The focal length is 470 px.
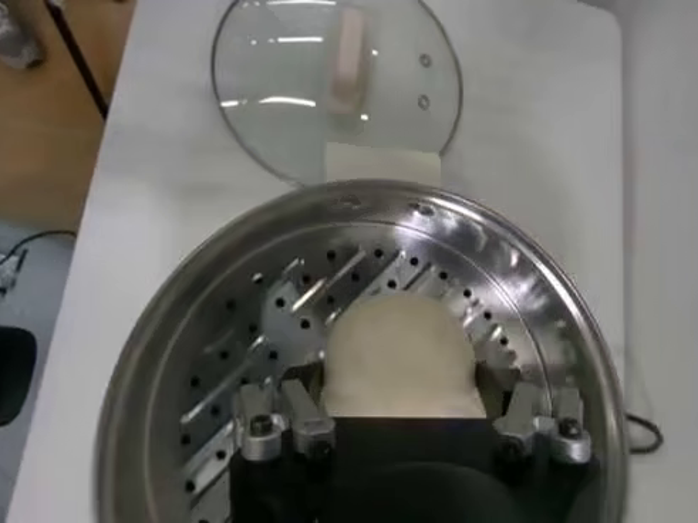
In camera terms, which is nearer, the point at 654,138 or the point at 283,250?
the point at 283,250

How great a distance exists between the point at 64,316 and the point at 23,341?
51.8 centimetres

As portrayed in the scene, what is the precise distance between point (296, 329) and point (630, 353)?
0.414 metres

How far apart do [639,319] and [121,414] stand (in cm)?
52.1

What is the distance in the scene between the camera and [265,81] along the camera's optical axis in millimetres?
508

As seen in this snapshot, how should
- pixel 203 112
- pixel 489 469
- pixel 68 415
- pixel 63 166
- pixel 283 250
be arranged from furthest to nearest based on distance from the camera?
pixel 63 166
pixel 203 112
pixel 68 415
pixel 283 250
pixel 489 469

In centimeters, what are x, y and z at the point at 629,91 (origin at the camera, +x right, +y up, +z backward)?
(36.4, 22.1, -58.0)

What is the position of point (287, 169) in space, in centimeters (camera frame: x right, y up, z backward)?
(-6.3, 9.6, -49.2)

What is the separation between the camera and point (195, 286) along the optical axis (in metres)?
0.282

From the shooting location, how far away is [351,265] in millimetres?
309

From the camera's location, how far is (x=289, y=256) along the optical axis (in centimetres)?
30.2

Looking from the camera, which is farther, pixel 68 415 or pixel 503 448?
pixel 68 415

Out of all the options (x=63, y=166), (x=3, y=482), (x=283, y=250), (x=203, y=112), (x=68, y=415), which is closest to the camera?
(x=283, y=250)

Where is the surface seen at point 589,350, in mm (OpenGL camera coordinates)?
(145, -54, -271)

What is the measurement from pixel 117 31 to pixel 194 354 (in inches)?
48.83

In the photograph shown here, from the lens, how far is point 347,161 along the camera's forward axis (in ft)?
1.638

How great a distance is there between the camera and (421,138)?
1.695 ft

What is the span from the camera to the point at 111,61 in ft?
3.962

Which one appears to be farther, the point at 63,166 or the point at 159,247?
the point at 63,166

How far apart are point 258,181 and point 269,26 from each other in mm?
181

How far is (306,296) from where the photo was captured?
30.8cm

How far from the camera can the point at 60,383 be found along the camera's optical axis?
43.1 cm

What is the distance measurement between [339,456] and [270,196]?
370mm
